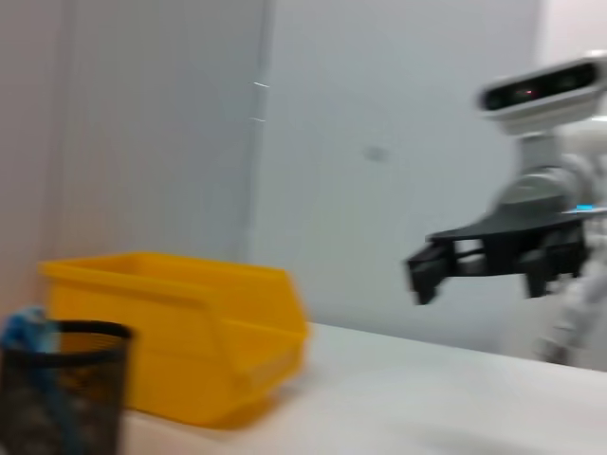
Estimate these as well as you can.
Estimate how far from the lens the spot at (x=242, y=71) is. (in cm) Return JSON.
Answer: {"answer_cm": 84.9}
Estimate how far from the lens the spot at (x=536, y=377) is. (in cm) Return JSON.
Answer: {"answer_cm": 67.6}
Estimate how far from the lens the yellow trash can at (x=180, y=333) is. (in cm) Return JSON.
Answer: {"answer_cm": 47.1}
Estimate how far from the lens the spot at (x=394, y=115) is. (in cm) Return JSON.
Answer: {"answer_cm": 83.8}
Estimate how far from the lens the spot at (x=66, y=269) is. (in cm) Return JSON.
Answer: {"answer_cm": 51.7}
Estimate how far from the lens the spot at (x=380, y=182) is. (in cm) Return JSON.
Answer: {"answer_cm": 85.1}
